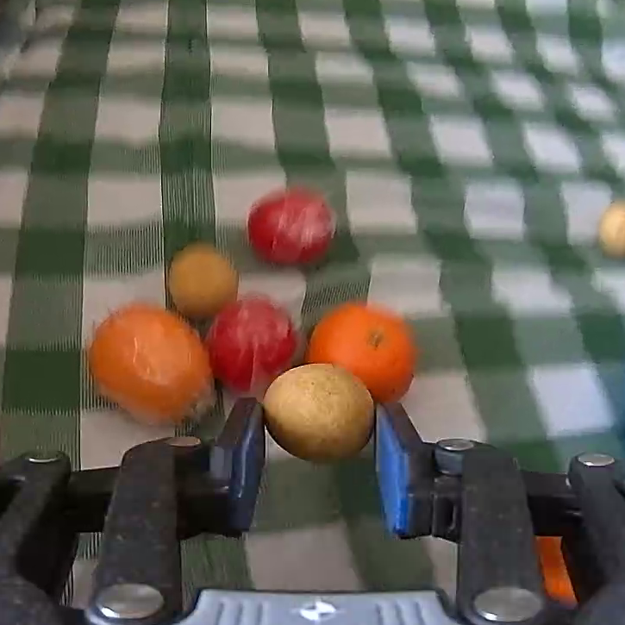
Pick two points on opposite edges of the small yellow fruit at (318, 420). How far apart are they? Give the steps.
Physical size ≈ 2.3 cm
Opposite edges: (318, 364), (318, 461)
Apparent size = 461 - 364 = 97 px
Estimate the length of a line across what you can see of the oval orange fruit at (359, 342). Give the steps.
Physical size ≈ 3.7 cm
Opposite edges: (320, 321), (414, 373)
Apparent size = √((414 - 320)² + (373 - 321)²) = 107 px
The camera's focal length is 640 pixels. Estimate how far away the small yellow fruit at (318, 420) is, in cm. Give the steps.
Depth = focal length × physical size / apparent size = 640 × 2.3 / 97 = 15.2 cm
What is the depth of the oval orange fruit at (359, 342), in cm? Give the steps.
Depth = focal length × physical size / apparent size = 640 × 3.7 / 107 = 22.1 cm
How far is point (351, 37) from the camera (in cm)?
40.8
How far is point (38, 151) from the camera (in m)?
0.28
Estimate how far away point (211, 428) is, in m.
0.21
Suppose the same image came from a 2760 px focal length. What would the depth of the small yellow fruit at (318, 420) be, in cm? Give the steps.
Depth = focal length × physical size / apparent size = 2760 × 2.3 / 97 = 65.4 cm
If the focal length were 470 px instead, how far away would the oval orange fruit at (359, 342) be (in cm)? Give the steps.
Depth = focal length × physical size / apparent size = 470 × 3.7 / 107 = 16.3 cm
